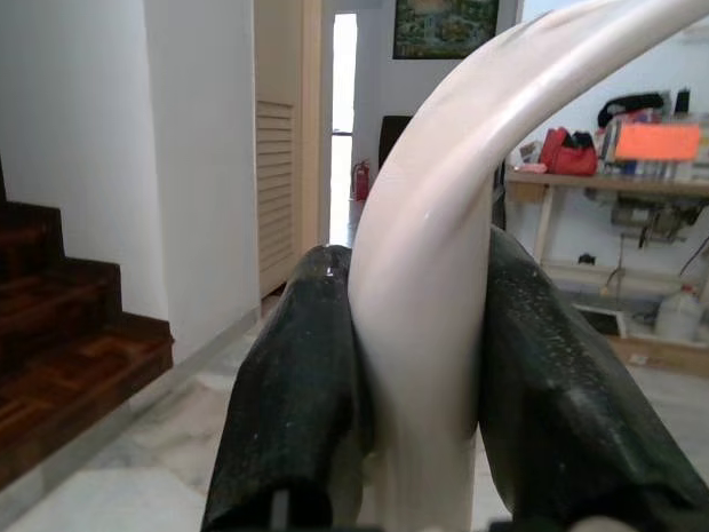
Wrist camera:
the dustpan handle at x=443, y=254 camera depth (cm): 6
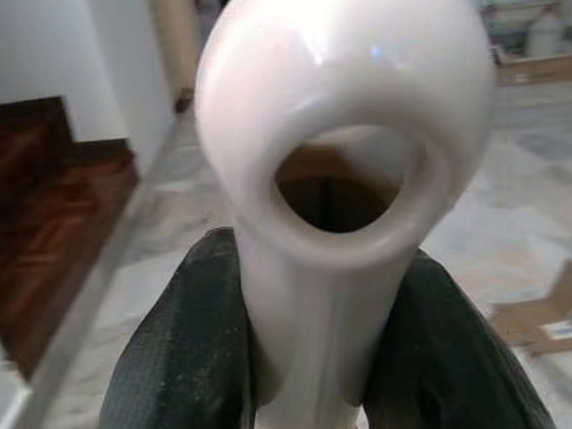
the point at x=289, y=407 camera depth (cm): 8
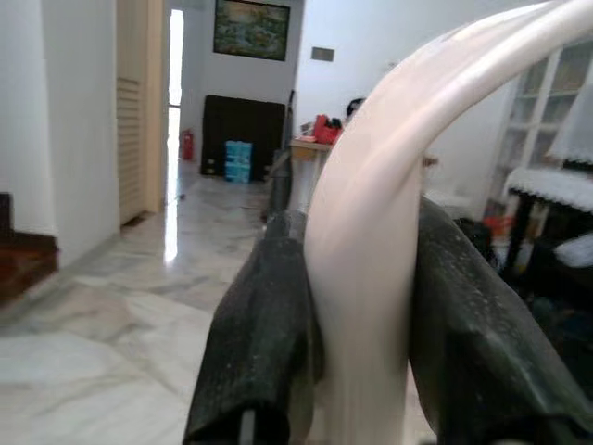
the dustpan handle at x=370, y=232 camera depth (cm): 6
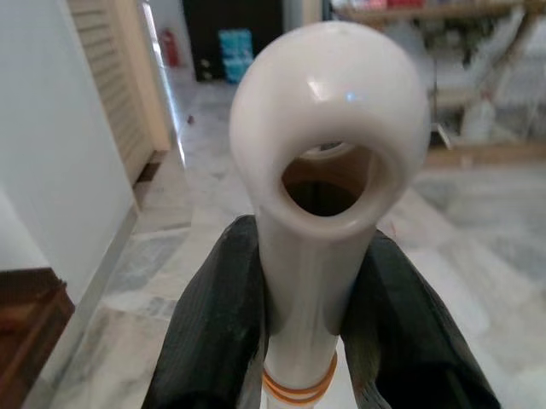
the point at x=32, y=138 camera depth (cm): 85
